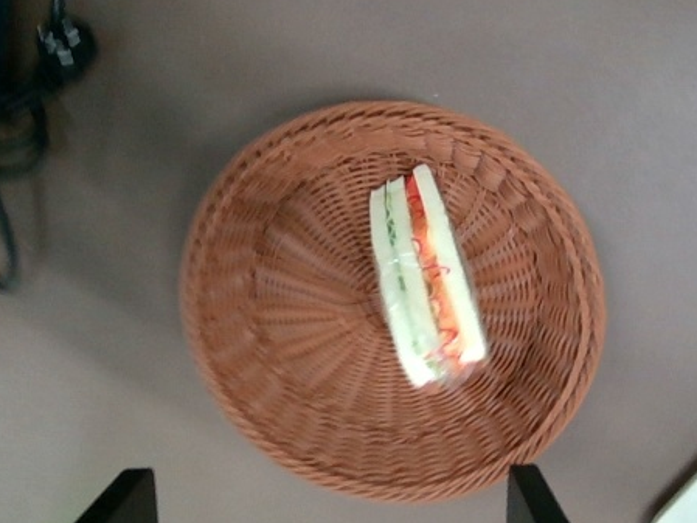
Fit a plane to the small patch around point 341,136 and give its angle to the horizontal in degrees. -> ~60 degrees
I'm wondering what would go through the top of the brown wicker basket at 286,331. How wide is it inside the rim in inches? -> ~10.8 inches
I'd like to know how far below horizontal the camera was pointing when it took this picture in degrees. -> ~70 degrees
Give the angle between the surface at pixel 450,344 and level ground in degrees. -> ~41 degrees
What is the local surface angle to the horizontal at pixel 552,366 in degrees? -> ~62 degrees
